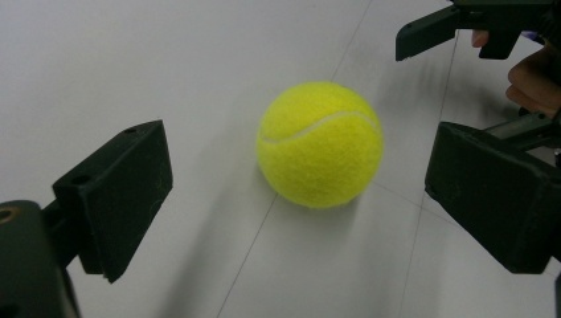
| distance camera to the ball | 4.9 inches |
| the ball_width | 2.4 inches |
